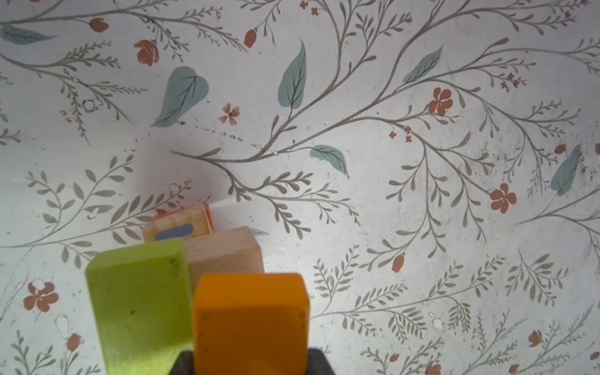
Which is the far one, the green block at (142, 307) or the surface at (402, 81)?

That's the surface at (402, 81).

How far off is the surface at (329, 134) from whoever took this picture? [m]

0.188 m from the camera.

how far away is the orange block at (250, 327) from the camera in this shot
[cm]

Roughly 7.8 cm from the viewpoint.

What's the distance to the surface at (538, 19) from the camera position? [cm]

It's 21.8 cm away.

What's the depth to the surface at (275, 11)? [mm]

About 168 mm from the camera.

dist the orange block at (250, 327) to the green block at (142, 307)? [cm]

About 4.2 cm apart.

